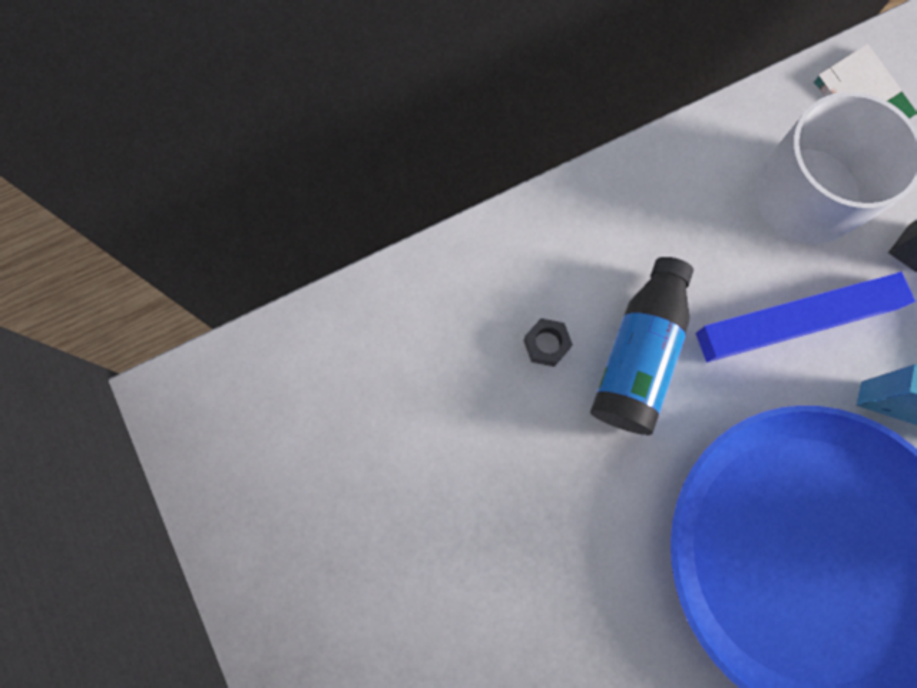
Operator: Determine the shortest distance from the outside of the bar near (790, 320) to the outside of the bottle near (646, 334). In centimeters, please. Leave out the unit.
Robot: 1.3
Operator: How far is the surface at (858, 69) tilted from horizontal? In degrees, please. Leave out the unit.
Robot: 8
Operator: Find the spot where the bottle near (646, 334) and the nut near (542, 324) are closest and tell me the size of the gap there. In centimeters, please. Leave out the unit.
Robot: 2.8
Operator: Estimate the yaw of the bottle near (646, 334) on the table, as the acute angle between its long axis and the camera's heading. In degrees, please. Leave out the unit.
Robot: 22
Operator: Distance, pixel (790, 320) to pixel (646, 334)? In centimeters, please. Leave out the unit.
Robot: 12.0
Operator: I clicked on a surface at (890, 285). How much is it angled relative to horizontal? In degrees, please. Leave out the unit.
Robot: 0
